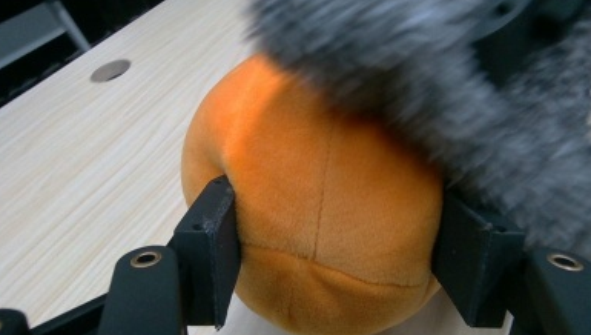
- camera depth of the round orange plush ball at pixel (323, 220) (centimeters): 8.1
- lens-to-spot at pixel (177, 135) distance (centimeters): 30.3
- the spot at pixel (286, 238) camera range (centimeters): 8.3
- the spot at pixel (26, 151) vs the spot at pixel (198, 255) nearer: spot at pixel (198, 255)
- distance from camera to the spot at pixel (168, 114) (centimeters): 32.7
- greater camera distance (the spot at pixel (132, 86), the spot at pixel (163, 277)): spot at pixel (132, 86)
- estimated 3D distance, the round orange plush ball at pixel (323, 220) to the spot at pixel (286, 238) (centimeters): 1.1
